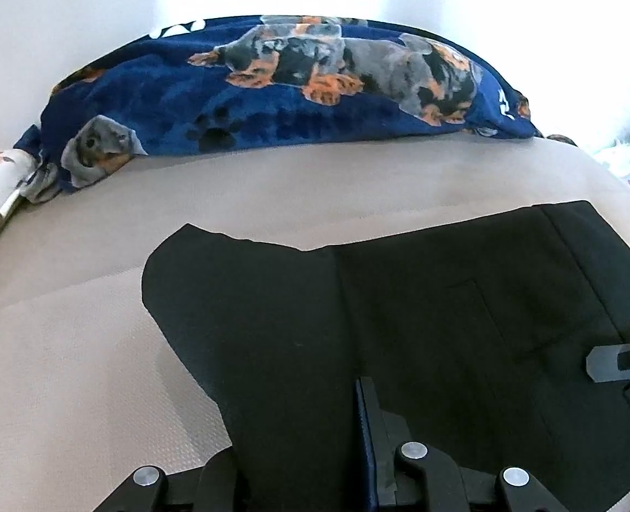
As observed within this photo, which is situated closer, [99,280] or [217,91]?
[99,280]

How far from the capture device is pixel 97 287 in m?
0.257

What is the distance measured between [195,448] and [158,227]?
226 millimetres

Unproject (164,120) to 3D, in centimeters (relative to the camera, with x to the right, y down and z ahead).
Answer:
(-19.4, -18.1, 38.4)

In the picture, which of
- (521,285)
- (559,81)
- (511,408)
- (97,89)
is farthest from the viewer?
(559,81)

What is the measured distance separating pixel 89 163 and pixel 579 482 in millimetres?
583

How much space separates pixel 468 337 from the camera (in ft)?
0.540

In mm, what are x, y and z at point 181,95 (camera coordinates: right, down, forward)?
(-168, -208, 371)

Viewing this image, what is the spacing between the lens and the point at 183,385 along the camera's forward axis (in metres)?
0.197

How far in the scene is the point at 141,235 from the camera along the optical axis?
0.310 meters

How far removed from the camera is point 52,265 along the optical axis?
279 millimetres

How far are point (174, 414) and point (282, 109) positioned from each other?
0.371m

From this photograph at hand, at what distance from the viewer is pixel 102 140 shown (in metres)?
0.381

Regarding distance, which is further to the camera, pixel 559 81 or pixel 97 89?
pixel 559 81

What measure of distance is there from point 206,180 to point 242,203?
0.250 ft

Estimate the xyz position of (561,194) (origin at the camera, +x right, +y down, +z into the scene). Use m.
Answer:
(0.375, -0.109, 0.413)

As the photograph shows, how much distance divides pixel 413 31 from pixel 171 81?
39.2 centimetres

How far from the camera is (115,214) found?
0.339m

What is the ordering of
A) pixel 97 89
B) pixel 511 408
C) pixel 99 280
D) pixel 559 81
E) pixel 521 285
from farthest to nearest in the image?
pixel 559 81, pixel 97 89, pixel 99 280, pixel 521 285, pixel 511 408

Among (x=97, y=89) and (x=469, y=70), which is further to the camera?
(x=469, y=70)

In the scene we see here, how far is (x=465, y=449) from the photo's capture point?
0.117 meters

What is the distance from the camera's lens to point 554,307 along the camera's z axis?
0.169 m

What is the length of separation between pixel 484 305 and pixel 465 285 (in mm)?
18
